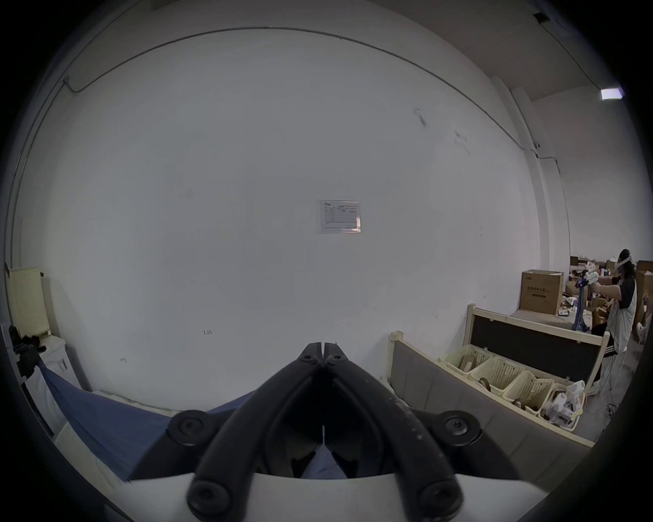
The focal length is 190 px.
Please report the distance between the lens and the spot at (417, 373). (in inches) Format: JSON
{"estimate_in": 28.3}
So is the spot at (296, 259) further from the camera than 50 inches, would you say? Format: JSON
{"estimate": false}
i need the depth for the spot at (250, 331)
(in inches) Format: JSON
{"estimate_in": 31.8}
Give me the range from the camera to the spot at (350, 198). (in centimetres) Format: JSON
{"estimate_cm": 93.2}
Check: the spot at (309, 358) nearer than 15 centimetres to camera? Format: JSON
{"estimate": true}
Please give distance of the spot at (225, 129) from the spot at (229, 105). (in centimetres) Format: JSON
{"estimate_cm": 17.3}
